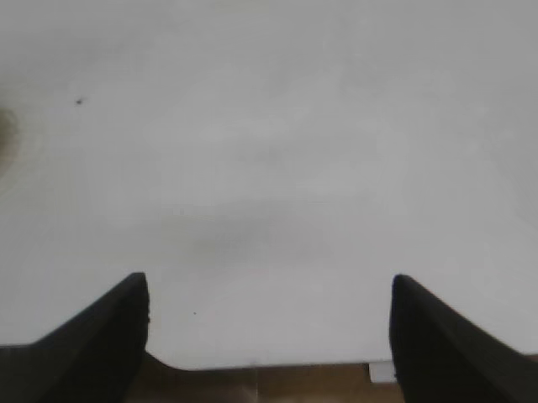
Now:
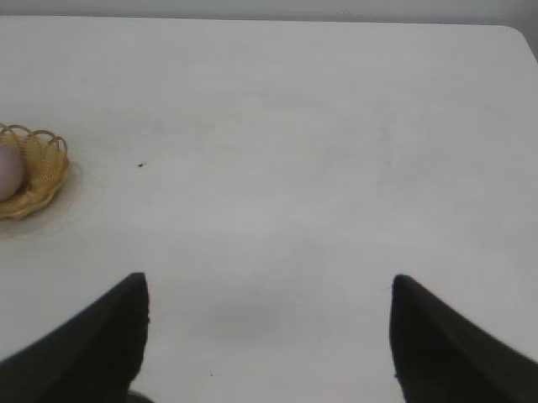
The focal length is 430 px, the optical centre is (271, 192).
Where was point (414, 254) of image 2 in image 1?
[383, 154]
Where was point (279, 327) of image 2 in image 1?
[255, 251]
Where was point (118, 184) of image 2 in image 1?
[58, 126]
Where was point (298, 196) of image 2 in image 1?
[255, 110]
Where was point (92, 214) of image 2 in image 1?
[38, 165]
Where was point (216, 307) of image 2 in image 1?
[189, 241]
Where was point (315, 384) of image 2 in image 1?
[297, 299]
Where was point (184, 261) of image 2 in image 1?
[147, 200]
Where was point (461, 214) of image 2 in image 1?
[428, 102]
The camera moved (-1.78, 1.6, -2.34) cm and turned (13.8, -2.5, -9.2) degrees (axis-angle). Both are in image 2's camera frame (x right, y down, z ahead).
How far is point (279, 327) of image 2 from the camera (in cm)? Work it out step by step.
Same point in image 1: (255, 251)
Lens distortion: small
Corrected for the turn = (255, 251) rotated by (-13.8, 2.5, 9.2) degrees = (255, 360)
Shift in y = 360 - 327 = 33 px
Pixels from centre = 360 - 192 = 168 px
Depth = (focal length * move down - pixels from centre * move ahead) / shift = (430 * 1.6 - 168 * (-2.34)) / 33 = (688 - (-393.12)) / 33 = 1081.12 / 33 = 32.8 cm
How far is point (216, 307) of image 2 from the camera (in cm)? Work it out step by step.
Same point in image 1: (189, 241)
Lens distortion: small
Corrected for the turn = (189, 241) rotated by (-13.8, 2.5, 9.2) degrees = (189, 336)
Shift in y = 336 - 307 = 29 px
Pixels from centre = 336 - 192 = 144 px
Depth = (focal length * move down - pixels from centre * move ahead) / shift = (430 * 1.6 - 144 * (-2.34)) / 29 = (688 - (-336.96)) / 29 = 1024.96 / 29 = 35.3 cm
